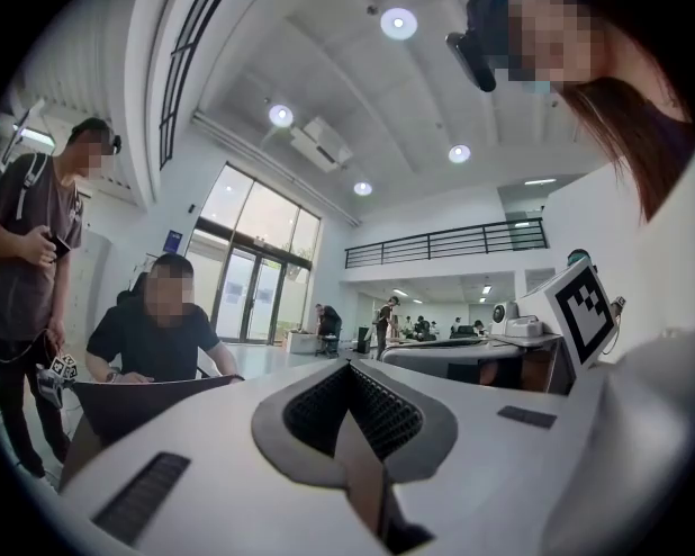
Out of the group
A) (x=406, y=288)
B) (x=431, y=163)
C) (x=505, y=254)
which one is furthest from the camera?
(x=406, y=288)

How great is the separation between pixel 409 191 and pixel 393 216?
0.995m

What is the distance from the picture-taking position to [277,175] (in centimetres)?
406.6

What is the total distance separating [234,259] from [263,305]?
134.4 centimetres

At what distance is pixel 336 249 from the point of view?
223.46 inches

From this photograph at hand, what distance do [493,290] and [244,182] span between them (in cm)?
789.1

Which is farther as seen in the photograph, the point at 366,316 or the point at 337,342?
the point at 366,316

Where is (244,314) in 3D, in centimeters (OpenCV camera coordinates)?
(-246.8, 88.0, 367.0)

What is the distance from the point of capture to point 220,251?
10.783 feet

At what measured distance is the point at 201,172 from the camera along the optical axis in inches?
102.68

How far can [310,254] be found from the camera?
5139 mm

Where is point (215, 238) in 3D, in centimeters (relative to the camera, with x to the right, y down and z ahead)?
(-294.4, -89.2, 317.9)

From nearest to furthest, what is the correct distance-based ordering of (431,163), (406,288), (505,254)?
(505,254) → (431,163) → (406,288)

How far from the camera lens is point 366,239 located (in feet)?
18.743

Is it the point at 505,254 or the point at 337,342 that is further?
the point at 337,342

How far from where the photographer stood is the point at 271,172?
12.967 feet

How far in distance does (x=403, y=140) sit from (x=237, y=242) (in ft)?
15.987

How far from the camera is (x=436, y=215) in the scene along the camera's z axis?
14.171ft

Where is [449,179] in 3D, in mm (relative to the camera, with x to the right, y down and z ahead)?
(3014, -2922, 4183)

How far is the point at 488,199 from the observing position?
11.418 ft

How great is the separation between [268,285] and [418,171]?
17.665ft

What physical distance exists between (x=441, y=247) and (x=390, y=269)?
4.947 feet

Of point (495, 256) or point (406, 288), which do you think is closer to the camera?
point (495, 256)
